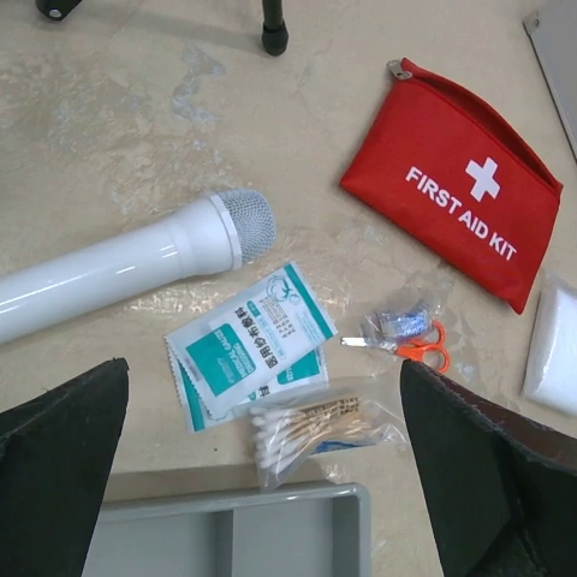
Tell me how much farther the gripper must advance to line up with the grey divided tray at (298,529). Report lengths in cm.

0.7cm

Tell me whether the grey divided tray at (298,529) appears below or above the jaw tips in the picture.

below

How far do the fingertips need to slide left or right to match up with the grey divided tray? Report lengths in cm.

right by 1.5cm

